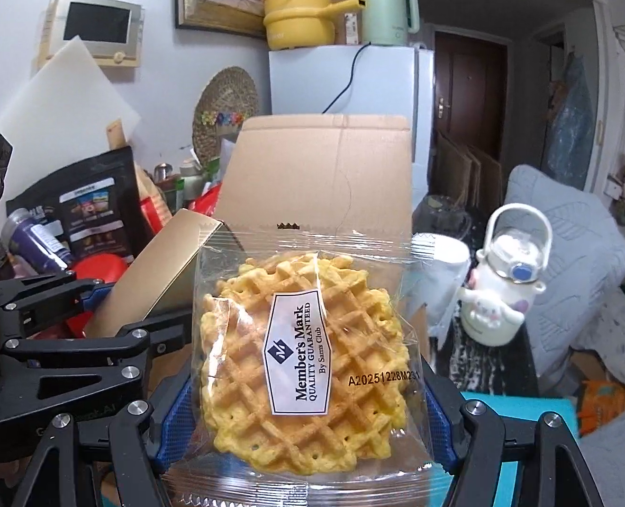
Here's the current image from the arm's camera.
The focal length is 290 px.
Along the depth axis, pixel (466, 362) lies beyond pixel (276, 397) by 25.4 centimeters.
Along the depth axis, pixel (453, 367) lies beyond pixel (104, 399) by 26.2 centimeters.
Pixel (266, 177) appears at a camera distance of 33.8 centimeters.
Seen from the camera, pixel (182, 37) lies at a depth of 52.7 centimeters.
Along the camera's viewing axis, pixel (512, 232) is 30.7 centimeters out.
